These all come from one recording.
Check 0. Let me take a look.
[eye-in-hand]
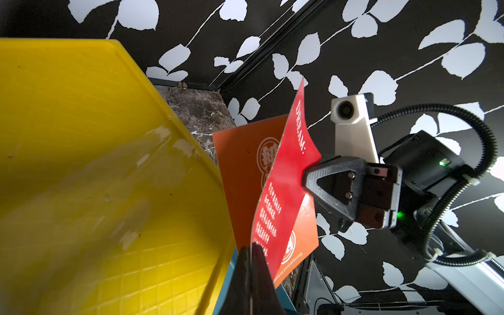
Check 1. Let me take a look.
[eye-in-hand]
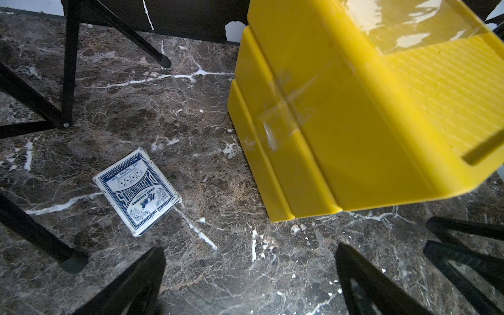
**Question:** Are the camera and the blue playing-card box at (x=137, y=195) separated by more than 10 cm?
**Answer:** Yep.

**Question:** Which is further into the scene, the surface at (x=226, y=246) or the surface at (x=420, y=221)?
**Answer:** The surface at (x=420, y=221).

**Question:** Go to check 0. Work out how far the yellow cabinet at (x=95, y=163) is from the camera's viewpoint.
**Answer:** 11 cm.

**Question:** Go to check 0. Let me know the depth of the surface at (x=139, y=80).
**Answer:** 16 cm.

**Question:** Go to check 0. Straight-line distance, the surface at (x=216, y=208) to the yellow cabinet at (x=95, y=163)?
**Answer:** 10 cm.

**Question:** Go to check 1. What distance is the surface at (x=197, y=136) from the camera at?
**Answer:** 30 cm.

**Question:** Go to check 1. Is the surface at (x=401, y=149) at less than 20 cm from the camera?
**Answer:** Yep.

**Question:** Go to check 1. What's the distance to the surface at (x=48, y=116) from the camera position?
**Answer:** 23 cm.

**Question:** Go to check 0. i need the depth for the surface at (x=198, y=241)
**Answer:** 14 cm.

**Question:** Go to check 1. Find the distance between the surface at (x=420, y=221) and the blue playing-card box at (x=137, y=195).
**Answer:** 50 cm.

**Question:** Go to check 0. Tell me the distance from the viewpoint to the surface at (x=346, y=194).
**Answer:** 18 cm.

